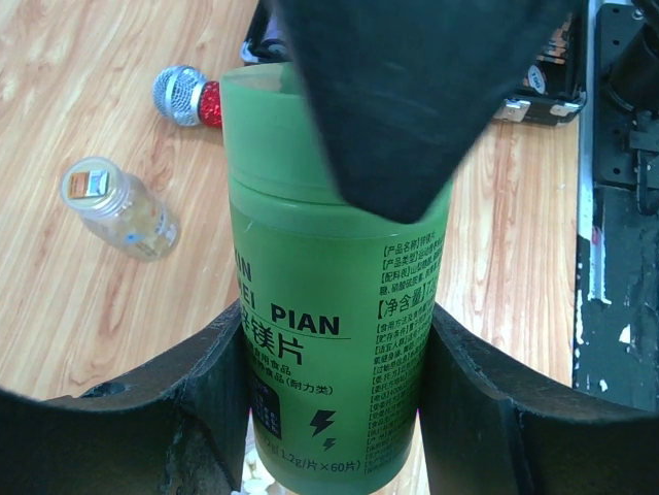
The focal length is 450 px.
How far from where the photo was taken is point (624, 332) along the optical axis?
33.4cm

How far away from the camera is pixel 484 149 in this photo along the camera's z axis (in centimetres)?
39.3

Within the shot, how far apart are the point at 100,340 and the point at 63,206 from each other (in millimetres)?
129

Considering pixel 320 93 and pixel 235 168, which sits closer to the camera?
pixel 320 93

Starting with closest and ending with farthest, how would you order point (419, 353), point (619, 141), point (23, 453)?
point (23, 453) < point (419, 353) < point (619, 141)

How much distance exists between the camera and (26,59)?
1.499ft

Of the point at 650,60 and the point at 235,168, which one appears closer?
the point at 235,168

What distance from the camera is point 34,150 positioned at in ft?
1.38

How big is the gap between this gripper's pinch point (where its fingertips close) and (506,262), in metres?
0.25

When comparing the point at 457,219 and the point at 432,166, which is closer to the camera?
the point at 432,166

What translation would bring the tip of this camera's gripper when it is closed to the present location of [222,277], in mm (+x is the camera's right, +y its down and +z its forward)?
(-90, 6, 218)

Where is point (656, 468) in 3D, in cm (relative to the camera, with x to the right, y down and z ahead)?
(3.2, 2.1, 4.1)

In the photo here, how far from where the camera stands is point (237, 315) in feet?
0.39

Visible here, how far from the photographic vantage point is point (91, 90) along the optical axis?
17.29 inches

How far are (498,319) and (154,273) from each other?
0.28 meters

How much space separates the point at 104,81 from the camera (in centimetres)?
44.1

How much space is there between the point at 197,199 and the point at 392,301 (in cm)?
33.2

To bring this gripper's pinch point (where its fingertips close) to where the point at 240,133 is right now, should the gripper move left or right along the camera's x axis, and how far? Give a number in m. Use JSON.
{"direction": "left", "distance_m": 0.019}

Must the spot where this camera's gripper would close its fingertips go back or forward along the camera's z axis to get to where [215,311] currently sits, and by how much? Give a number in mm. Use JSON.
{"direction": "forward", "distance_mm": 209}

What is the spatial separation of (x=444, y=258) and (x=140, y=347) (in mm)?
252

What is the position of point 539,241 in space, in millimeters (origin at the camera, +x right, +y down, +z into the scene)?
(174, -5, 362)

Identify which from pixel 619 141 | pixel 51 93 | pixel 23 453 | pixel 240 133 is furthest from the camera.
pixel 51 93

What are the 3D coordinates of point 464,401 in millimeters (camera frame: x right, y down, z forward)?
(27, 31, 89)

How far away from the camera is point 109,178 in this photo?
0.966ft

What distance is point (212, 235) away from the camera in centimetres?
38.0

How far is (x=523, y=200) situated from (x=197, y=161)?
0.948 ft

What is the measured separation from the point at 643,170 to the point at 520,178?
0.10 metres
